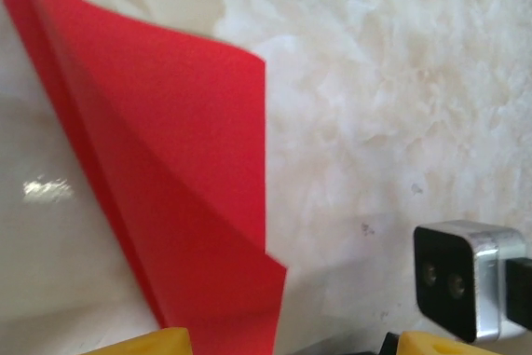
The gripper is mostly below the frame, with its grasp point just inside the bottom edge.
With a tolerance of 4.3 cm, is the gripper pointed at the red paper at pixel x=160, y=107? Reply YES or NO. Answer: NO
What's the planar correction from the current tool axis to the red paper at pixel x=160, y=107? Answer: 4.2 cm left, 5.2 cm up
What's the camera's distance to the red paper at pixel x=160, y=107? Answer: 11.3 cm
